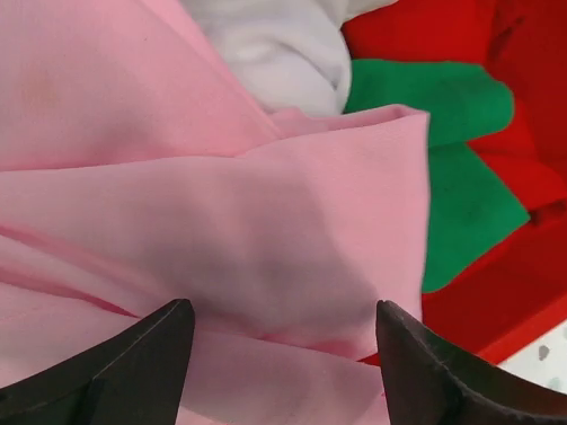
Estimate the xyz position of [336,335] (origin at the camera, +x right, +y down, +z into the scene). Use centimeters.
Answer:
(1.8, 4.3, 15.0)

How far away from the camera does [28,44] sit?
13.8 centimetres

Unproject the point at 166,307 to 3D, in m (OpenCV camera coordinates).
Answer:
(-0.036, 0.029, 0.134)

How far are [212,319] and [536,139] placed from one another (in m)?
0.212

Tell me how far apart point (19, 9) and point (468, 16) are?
0.194 meters

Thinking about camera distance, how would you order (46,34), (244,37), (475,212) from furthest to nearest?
(475,212)
(244,37)
(46,34)

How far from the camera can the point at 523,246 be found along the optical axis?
23.9cm

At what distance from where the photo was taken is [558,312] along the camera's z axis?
208 mm

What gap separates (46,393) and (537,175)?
229 mm

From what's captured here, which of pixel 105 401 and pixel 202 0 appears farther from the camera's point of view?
pixel 202 0

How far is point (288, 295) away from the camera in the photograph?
14.4cm

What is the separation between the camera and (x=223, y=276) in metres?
0.142

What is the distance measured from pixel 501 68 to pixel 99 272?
23.1cm

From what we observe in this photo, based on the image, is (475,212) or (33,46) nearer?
(33,46)

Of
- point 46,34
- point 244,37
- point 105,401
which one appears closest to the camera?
point 105,401

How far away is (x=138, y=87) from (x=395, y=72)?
0.380ft

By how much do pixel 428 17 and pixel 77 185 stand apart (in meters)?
0.180

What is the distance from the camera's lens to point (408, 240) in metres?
0.150

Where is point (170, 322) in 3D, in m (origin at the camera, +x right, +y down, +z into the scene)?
(-0.032, 0.031, 0.124)

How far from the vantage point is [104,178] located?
13.5 centimetres

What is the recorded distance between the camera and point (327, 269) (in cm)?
14.2

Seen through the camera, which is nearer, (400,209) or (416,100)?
(400,209)

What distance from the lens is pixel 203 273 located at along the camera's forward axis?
0.141 metres
